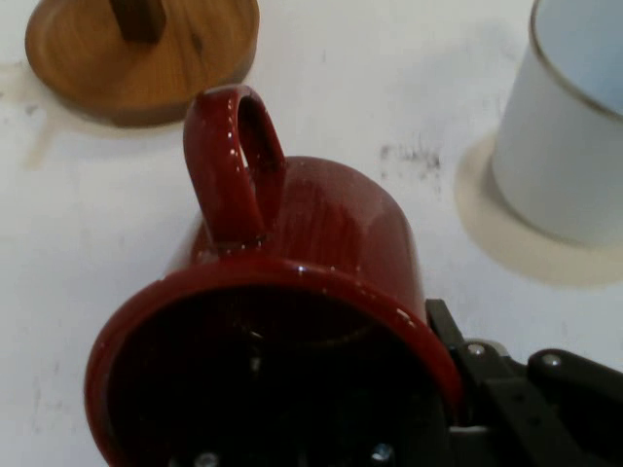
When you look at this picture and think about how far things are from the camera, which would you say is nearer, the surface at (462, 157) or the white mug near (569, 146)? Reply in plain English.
Out of the surface at (462, 157) and the white mug near (569, 146), closest to the camera is the white mug near (569, 146).
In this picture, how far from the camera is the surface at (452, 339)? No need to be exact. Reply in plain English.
The surface at (452, 339) has a depth from the camera of 15 centimeters.
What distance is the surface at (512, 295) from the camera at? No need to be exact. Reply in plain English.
The camera is separated from the surface at (512, 295) by 29 centimeters.
